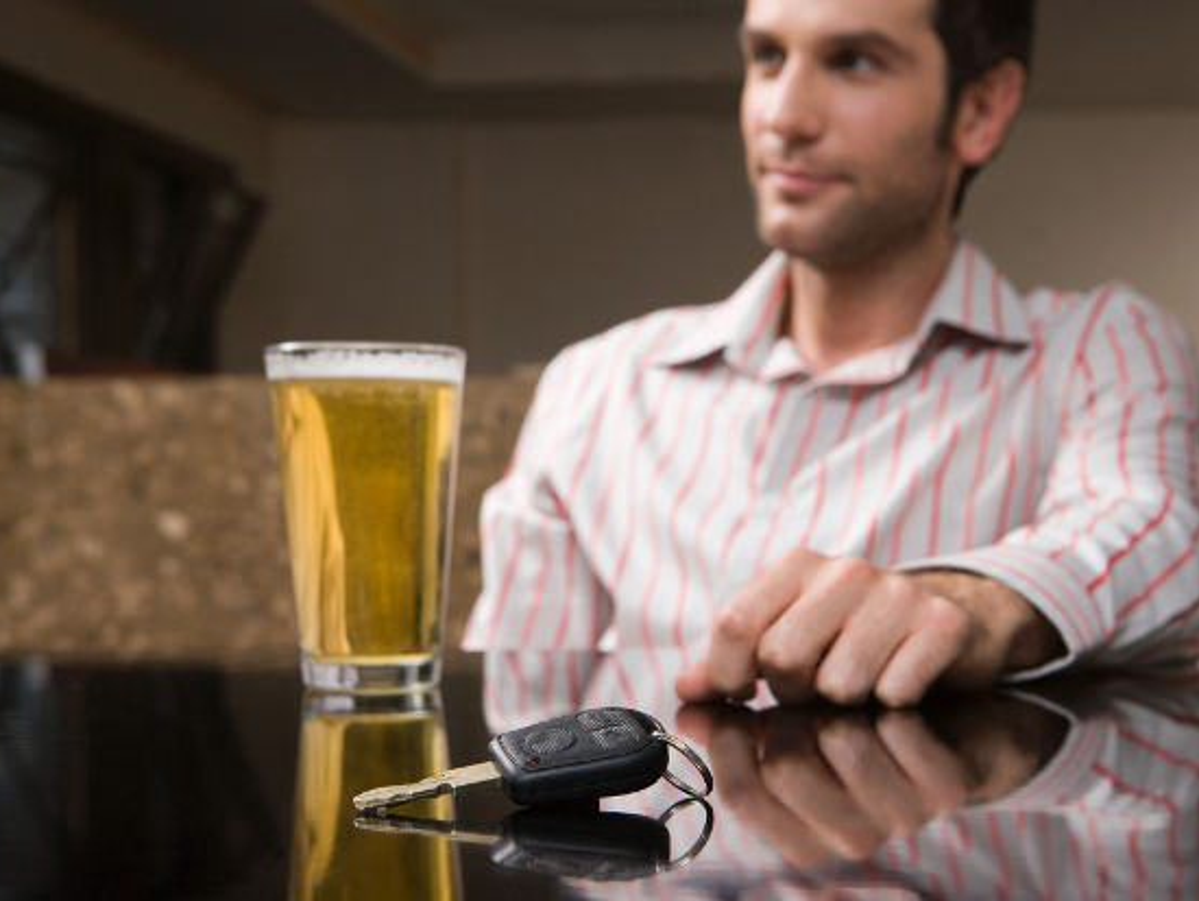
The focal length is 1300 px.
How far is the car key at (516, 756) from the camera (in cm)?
37.7
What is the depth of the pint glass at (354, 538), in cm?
58.8
